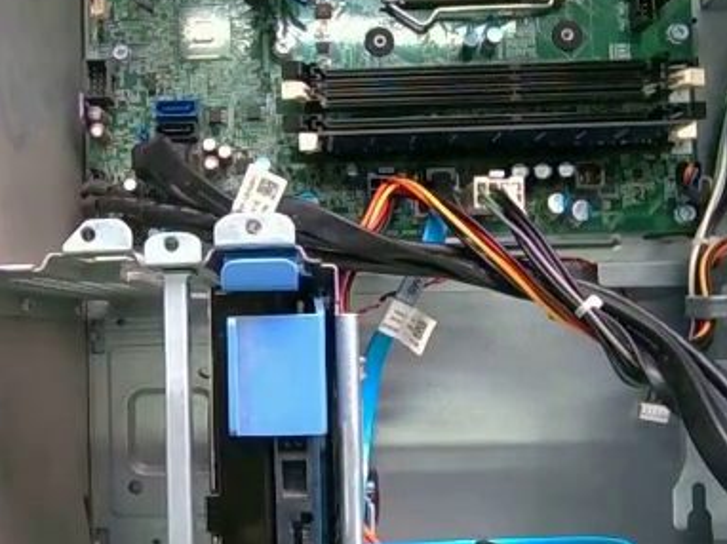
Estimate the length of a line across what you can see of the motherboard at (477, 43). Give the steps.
Actual span ≈ 24.4 cm
Endpoints: (88, 43), (695, 43)
Span in the image = 695 - 88 = 607 px
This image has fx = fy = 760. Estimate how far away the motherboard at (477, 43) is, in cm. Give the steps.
Distance from the camera = focal length · actual span / span in the image = 760 · 24.4 / 607 = 30.6 cm
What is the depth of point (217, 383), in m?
0.166
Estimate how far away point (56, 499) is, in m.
0.263
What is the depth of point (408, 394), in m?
0.317
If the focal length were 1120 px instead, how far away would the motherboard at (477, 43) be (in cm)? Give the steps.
Distance from the camera = focal length · actual span / span in the image = 1120 · 24.4 / 607 = 45.0 cm
